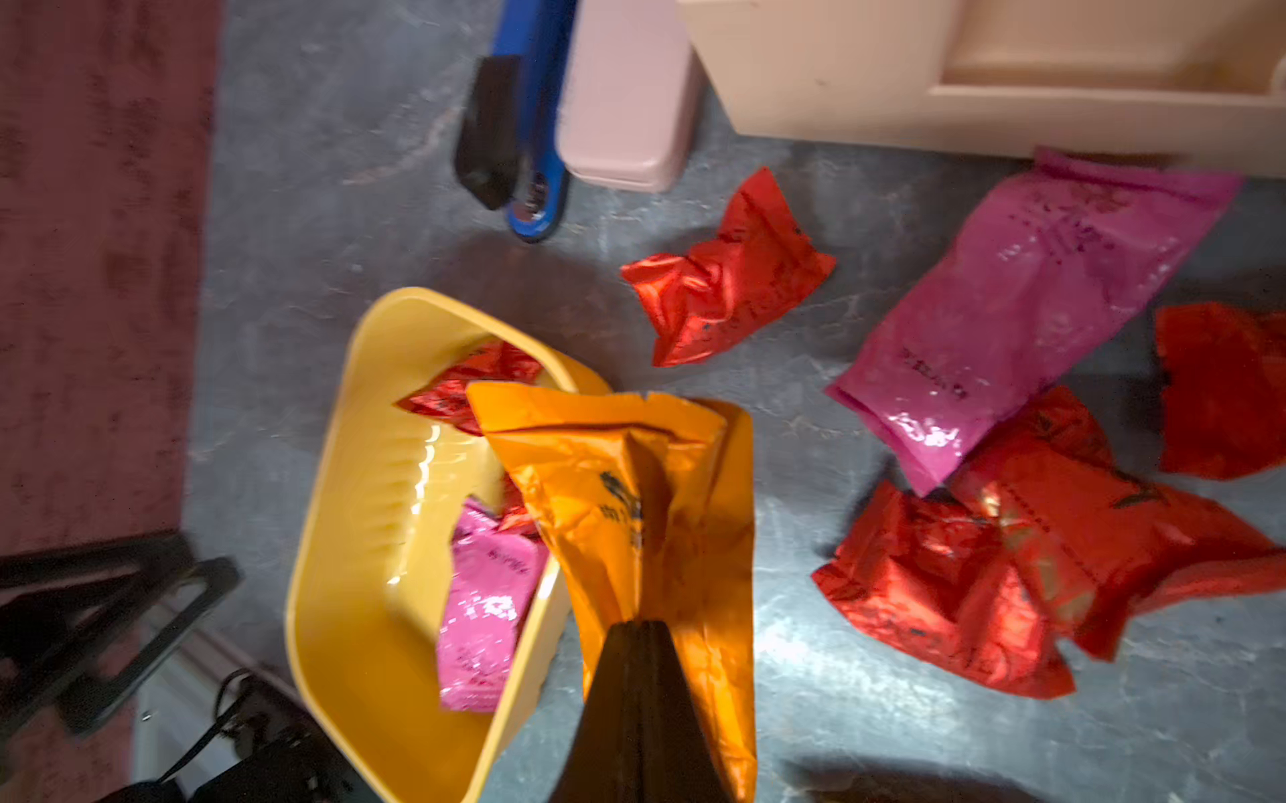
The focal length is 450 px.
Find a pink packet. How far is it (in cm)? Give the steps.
Pixel: (1074, 241)
Edges: (970, 215), (1091, 349)
Size in pixels = sqrt((1091 - 970)**2 + (349 - 215)**2) = 181 px
Physical size ~ 6.4 cm
Distance = focal length * physical size / size in pixels = 450 * 6.4 / 181 = 15.9 cm
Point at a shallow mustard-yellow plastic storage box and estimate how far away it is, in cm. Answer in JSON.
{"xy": [399, 472], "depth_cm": 30.3}
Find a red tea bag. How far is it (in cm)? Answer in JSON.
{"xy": [717, 294], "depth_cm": 20.6}
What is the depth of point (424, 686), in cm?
29.5
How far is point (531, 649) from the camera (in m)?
0.205
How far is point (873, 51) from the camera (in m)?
0.144
